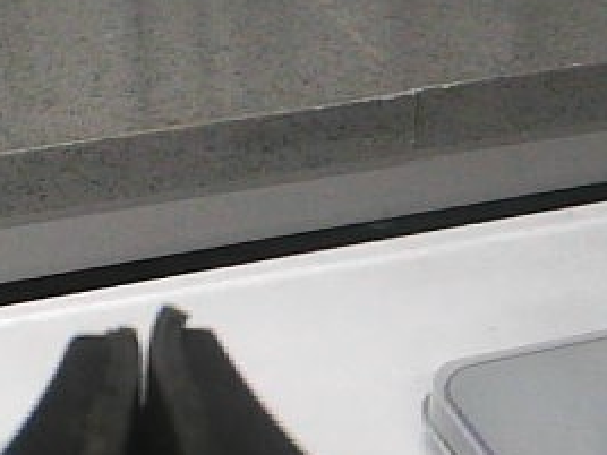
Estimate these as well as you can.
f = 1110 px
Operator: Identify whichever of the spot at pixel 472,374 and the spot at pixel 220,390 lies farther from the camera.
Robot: The spot at pixel 472,374 is further away.
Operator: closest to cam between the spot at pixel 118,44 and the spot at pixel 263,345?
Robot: The spot at pixel 263,345 is nearer the lens.
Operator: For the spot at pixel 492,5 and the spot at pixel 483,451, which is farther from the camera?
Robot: Looks like the spot at pixel 492,5.
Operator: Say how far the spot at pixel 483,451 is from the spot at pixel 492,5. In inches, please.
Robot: Looks like 14 inches.
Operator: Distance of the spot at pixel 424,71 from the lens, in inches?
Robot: I'd estimate 26 inches.
